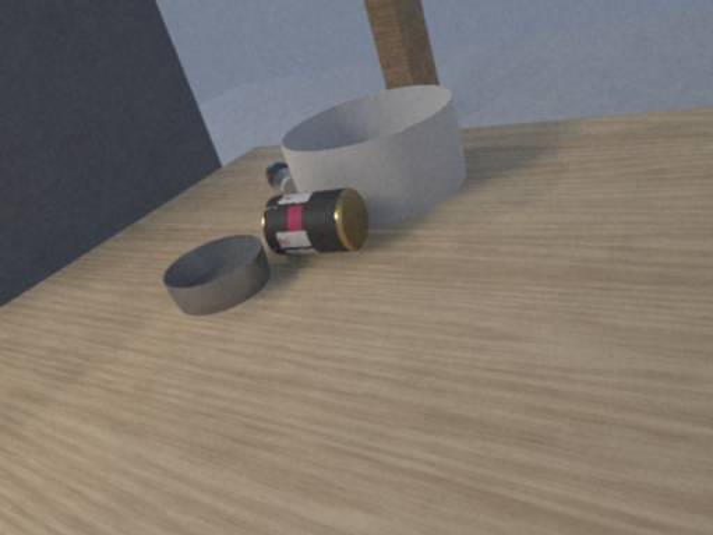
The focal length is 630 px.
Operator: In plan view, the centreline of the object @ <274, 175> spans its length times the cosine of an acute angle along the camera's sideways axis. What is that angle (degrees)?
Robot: 70
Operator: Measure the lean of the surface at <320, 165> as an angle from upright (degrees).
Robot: 0
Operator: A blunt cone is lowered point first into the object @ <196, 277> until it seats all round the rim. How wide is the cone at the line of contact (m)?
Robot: 0.119
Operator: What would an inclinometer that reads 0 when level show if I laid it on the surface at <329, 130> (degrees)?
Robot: 89
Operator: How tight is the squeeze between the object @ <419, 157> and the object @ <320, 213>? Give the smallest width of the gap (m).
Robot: 0.008
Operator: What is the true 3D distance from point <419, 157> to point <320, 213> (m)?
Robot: 0.144
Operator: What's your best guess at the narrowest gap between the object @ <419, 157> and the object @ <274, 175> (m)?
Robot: 0.019
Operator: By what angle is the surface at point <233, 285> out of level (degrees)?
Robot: 86
